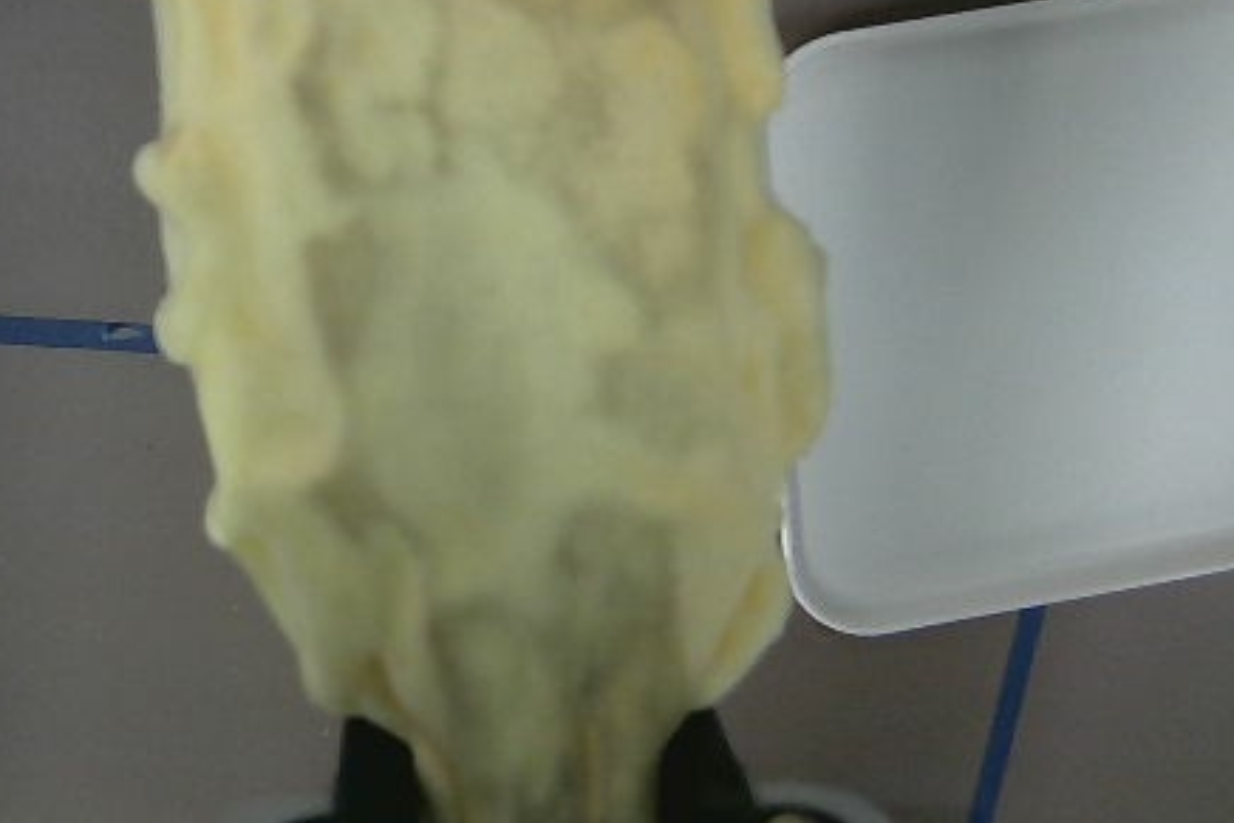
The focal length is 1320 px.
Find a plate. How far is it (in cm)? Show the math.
Pixel: (1062, 193)
Endpoints: (1046, 0), (1065, 597)
Size in the image = √((1065 - 1046)² + (597 - 0)²) = 597 px
Actual size ≈ 22.1 cm
Depth = focal length · actual size / size in the image = 1320 · 22.1 / 597 = 48.9 cm
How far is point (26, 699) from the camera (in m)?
0.47
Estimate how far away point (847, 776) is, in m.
0.51
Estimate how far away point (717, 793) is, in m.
0.12
